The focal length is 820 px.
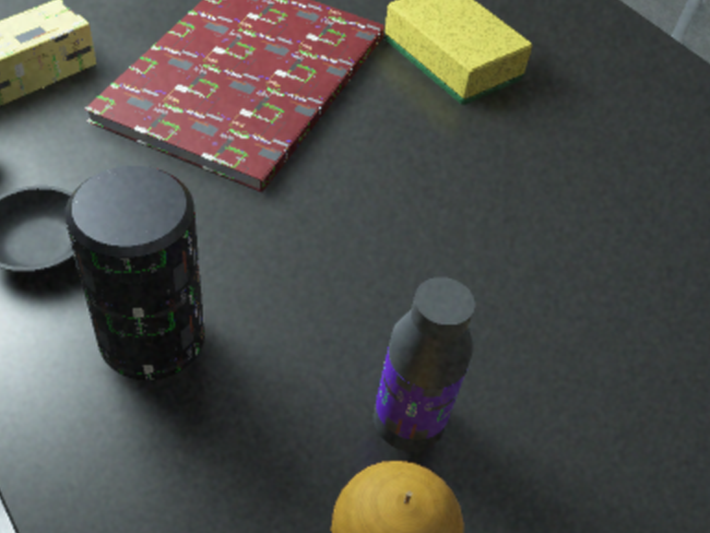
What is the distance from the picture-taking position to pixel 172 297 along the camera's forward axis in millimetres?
445

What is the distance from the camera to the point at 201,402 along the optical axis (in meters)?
0.491

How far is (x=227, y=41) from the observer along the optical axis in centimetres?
70.5

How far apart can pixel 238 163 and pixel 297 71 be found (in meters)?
0.121

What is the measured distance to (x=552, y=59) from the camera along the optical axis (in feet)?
2.473

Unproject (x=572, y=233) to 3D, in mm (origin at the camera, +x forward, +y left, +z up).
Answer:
(615, -161, 24)

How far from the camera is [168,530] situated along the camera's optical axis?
438 mm

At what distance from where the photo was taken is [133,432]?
474mm

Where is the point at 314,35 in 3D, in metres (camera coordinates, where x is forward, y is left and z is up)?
(0.721, 0.035, 0.199)

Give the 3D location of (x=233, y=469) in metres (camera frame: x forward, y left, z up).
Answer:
(0.465, 0.070, -0.116)

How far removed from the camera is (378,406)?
477mm

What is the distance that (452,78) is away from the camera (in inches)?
27.32

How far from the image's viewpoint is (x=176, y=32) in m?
0.706

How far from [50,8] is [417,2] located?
12.06 inches
